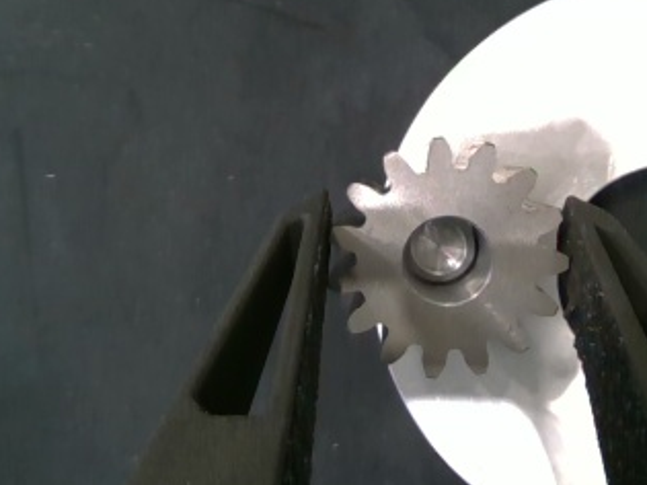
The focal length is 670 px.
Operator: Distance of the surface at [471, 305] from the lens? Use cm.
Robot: ~12 cm.
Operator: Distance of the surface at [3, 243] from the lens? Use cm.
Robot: ~18 cm.
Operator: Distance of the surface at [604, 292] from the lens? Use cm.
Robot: ~9 cm.
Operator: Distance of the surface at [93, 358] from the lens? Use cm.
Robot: ~18 cm.
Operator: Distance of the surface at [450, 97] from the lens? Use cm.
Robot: ~15 cm.
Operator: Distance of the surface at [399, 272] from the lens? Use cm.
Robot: ~12 cm.
